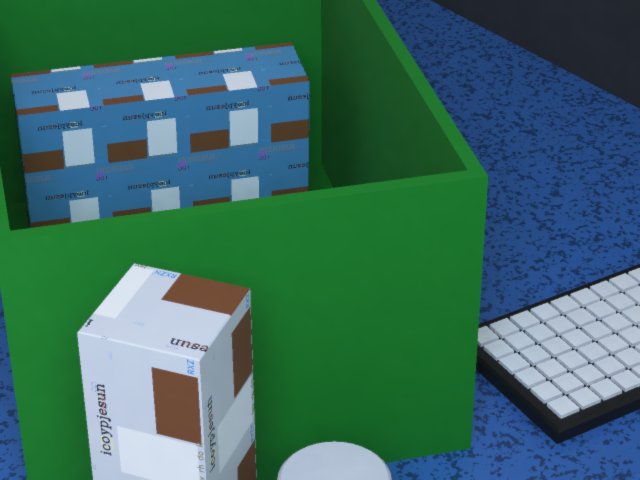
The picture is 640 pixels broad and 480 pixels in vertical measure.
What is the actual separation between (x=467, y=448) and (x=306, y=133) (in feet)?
0.958

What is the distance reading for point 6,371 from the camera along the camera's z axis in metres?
1.183

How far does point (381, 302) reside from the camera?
1021mm

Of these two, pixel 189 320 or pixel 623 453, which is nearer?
pixel 189 320

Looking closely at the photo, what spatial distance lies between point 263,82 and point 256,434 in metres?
0.299

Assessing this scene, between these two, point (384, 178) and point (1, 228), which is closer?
point (1, 228)

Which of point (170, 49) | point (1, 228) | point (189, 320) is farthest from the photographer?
point (170, 49)

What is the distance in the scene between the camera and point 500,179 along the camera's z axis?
1.404m

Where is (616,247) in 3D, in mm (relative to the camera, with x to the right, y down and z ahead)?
(242, 6, 1316)

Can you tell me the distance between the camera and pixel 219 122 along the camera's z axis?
123.0 cm

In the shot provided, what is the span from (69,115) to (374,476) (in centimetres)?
40.9

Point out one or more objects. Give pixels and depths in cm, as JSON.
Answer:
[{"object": "box", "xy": [162, 133], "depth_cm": 122.3}]

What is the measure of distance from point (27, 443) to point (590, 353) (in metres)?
0.414

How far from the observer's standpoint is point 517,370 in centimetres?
115.6

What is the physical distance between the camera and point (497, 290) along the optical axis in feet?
4.153

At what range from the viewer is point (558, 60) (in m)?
1.576

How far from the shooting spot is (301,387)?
1.044 m

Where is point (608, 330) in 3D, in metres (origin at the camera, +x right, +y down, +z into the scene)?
(0.214, 0.067, 1.194)
